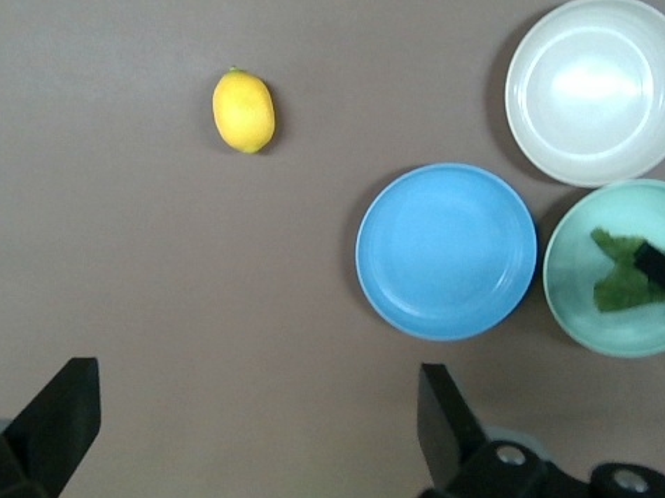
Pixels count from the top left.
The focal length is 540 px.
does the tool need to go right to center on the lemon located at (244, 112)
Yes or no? no
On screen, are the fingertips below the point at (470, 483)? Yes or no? No.
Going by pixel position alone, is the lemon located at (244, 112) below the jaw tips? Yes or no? No.
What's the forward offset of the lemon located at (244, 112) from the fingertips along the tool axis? Only counting the approach direction, the lemon located at (244, 112) is forward of the fingertip plane by 39 cm.
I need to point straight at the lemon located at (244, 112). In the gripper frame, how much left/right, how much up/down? The alignment correction needed for the lemon located at (244, 112) in the gripper frame is 4 cm left and 10 cm up.
